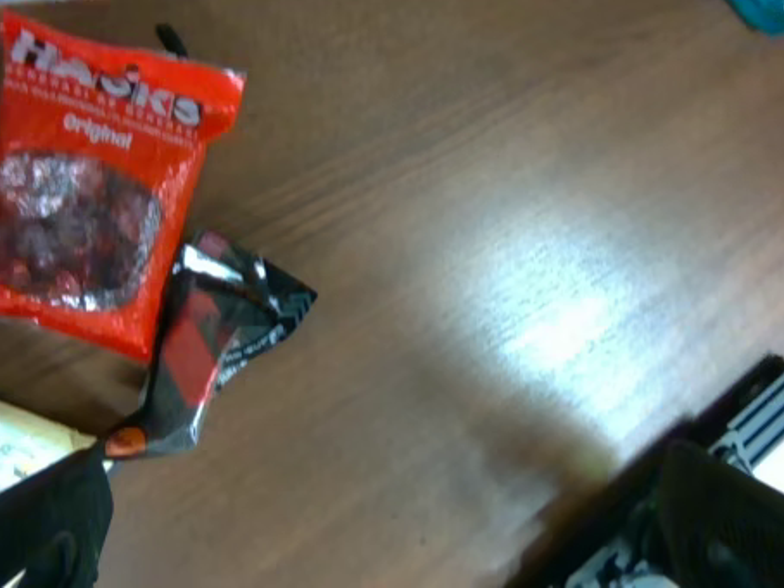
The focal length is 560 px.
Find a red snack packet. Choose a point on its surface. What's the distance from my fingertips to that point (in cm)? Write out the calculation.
Where the fingertips would meet: at (382, 476), depth ≈ 9.5 cm
Red snack packet: at (59, 257), depth ≈ 27.8 cm
Ahead = object depth − fingertip depth = 27.8 − 9.5 = 18.3 cm
Right of the fingertips ≈ -16.3 cm
Down from the fingertips ≈ -4.4 cm
Straight-line distance = √(ahead² + right² + down²) = √(18.3² + (-16.3)² + (-4.4)²) = 24.9 cm
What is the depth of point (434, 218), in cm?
37.9
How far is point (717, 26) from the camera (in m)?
0.455
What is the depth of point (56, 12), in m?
0.290
